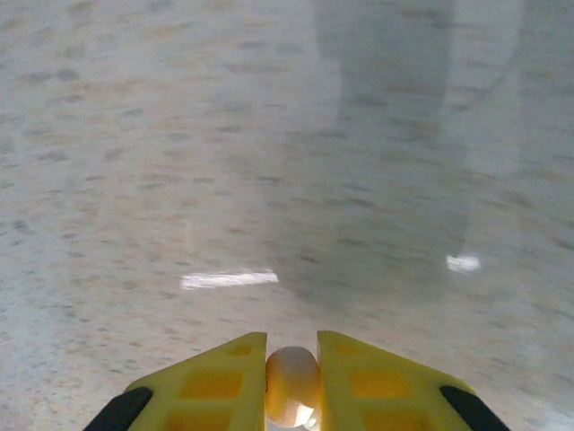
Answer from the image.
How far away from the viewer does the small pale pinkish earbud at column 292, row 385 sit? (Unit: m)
0.080 m

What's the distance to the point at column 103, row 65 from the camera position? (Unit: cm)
8.7 cm

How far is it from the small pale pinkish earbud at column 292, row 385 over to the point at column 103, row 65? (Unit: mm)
90 mm

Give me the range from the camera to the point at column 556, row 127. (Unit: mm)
72 mm

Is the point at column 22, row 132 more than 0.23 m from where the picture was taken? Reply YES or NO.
NO

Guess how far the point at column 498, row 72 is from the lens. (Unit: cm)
7.0 cm

